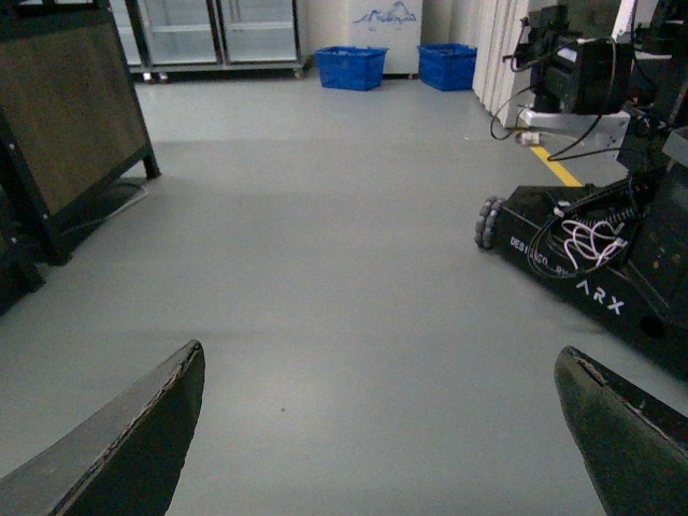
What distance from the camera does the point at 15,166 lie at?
3.435 ft

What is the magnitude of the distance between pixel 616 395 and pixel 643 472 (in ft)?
0.043

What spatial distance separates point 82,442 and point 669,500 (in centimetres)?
9.4

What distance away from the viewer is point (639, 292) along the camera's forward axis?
0.799 m

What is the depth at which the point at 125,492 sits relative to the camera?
70mm

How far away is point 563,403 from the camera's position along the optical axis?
99mm

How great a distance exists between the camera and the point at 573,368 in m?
0.093

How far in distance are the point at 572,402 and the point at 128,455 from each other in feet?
0.286

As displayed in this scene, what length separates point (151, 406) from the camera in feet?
0.247

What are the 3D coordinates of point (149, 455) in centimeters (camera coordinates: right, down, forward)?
(-3.5, 3.4, 7.6)

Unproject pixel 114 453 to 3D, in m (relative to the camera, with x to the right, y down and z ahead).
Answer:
(-0.036, 0.030, 0.066)

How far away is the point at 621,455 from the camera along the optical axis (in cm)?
7.9

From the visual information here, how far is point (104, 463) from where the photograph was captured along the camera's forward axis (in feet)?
0.210

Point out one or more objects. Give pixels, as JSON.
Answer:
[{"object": "dark framed panel", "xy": [63, 118]}]
